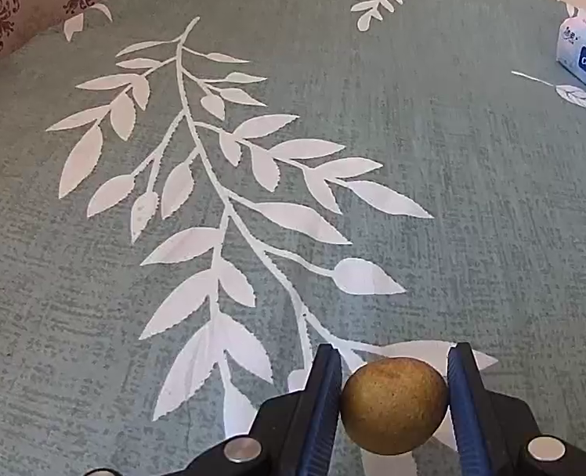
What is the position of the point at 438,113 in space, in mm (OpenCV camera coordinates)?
(88, -78, 282)

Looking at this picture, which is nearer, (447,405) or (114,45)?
(447,405)

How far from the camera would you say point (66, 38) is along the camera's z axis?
33.3 cm

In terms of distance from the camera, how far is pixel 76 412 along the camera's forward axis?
0.142 meters

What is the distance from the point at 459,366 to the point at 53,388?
132 millimetres

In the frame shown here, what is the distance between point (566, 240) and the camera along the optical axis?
8.26 inches

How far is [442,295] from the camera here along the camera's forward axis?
0.608 feet

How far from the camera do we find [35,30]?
1.441ft

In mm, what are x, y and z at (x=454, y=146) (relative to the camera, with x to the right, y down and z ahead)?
(91, -53, 260)

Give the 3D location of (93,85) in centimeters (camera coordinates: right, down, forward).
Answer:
(-13.1, -9.4, 28.0)

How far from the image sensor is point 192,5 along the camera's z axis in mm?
401

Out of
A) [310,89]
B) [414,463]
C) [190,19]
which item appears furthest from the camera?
[190,19]

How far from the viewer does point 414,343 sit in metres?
0.169

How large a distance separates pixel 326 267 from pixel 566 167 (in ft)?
0.551

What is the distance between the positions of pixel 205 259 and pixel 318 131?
0.107 m

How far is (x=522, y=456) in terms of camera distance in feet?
0.226

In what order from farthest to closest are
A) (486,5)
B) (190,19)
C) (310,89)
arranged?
1. (486,5)
2. (190,19)
3. (310,89)

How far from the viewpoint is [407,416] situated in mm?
104

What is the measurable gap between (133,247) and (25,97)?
15.7 cm

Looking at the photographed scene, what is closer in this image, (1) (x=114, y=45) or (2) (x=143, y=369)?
(2) (x=143, y=369)

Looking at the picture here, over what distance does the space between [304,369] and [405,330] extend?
0.041m

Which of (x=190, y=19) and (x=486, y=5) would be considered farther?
(x=486, y=5)
